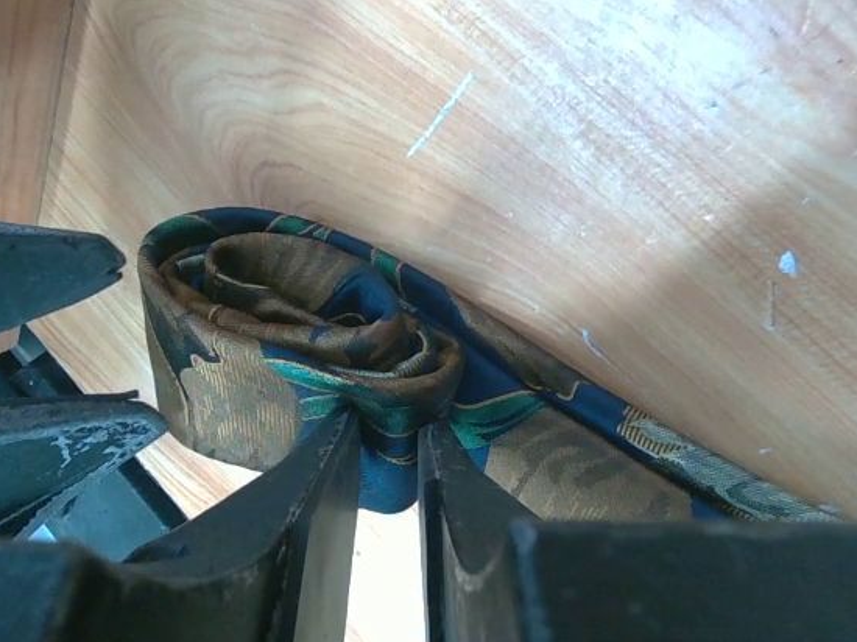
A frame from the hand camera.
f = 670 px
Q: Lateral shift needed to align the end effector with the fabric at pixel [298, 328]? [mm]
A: left 18 millimeters
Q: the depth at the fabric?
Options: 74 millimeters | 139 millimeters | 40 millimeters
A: 139 millimeters
